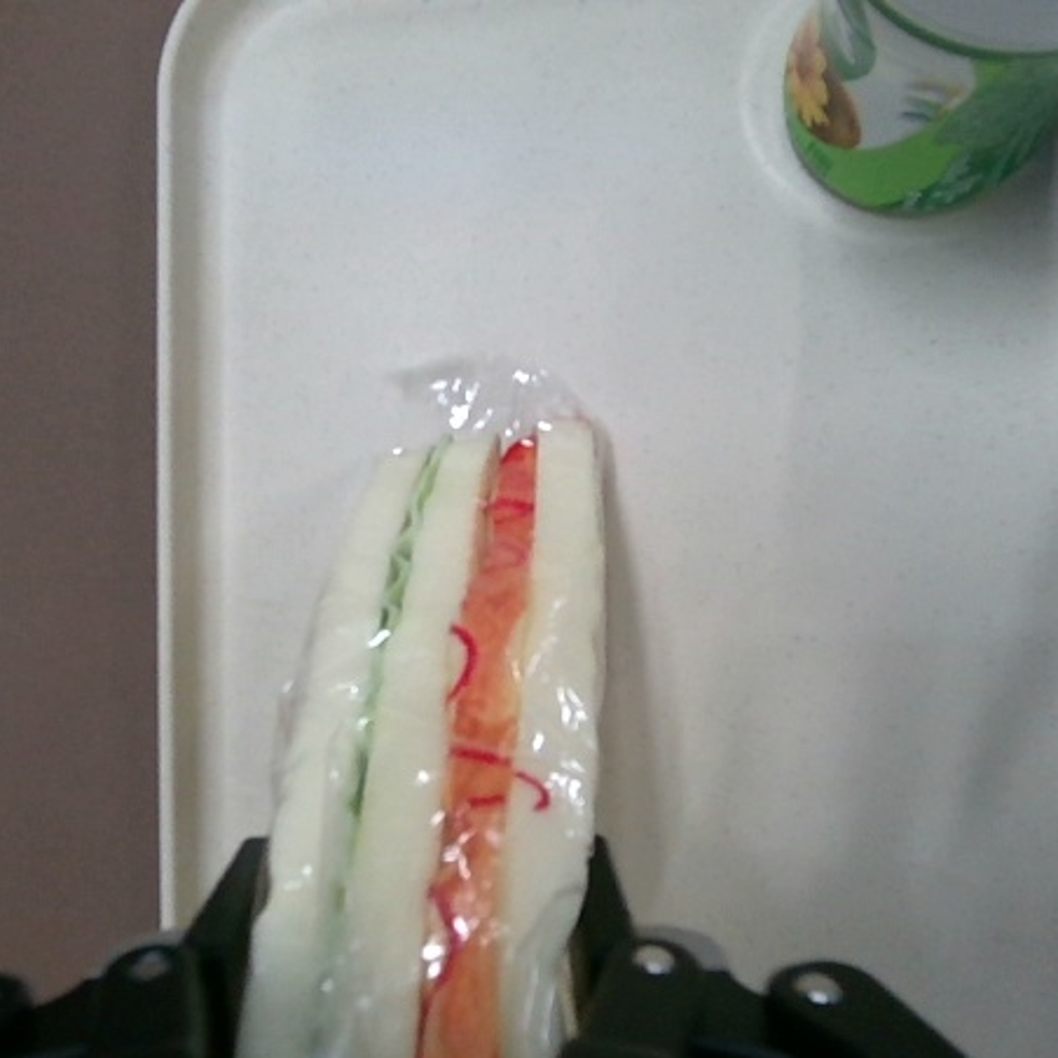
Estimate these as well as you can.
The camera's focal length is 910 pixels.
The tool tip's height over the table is 2 inches.
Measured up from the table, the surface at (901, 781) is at 0 inches.
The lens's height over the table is 8 inches.
